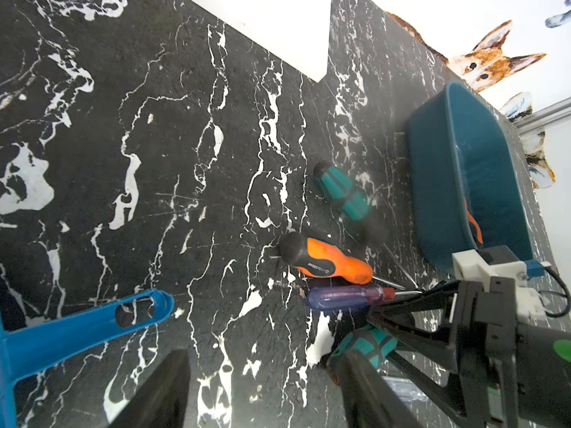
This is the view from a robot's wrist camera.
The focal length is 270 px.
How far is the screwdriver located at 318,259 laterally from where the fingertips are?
4.0 cm to the right
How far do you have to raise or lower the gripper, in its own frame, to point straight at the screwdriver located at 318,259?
4.2 cm down
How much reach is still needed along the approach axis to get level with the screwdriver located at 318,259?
About 11.6 cm
